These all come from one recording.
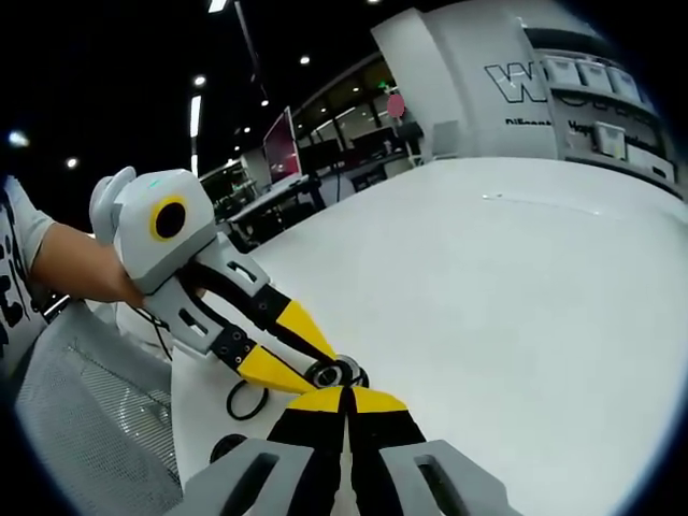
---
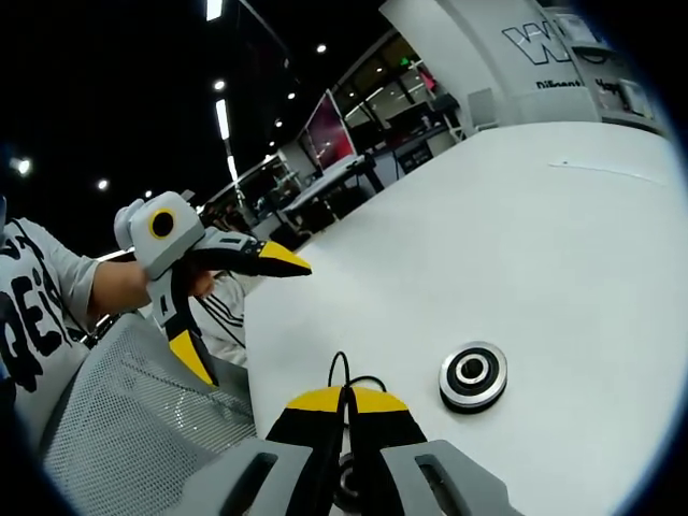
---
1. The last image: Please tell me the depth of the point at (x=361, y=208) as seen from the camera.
585 millimetres
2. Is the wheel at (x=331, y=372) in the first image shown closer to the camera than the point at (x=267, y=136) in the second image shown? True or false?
True
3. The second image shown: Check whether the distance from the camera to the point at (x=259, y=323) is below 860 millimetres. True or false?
True
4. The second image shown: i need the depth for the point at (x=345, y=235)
476 millimetres
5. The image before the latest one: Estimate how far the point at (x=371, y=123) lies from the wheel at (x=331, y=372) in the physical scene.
3713 millimetres
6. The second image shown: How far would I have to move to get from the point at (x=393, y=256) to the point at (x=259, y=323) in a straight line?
239 millimetres
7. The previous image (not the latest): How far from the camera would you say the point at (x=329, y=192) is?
1770 millimetres
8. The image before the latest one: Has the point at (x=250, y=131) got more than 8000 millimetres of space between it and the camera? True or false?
False
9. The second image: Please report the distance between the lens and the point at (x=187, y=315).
154 millimetres
